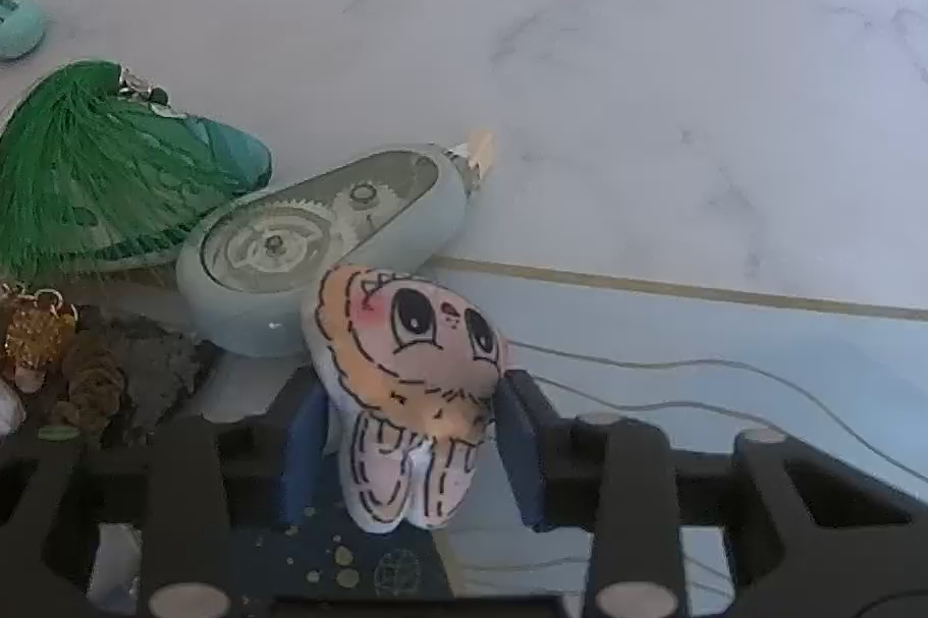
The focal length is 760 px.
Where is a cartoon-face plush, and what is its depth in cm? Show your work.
Location: (406, 357)
Opposite edges: (389, 270), (448, 518)
Size in the image = √((448 - 389)² + (518 - 270)²) = 255 px
Actual size ≈ 4.8 cm
Distance from the camera = focal length × actual size / size in the image = 760 × 4.8 / 255 = 14.3 cm
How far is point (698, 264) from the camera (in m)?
0.20
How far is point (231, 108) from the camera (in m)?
0.26
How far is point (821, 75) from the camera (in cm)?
24.2
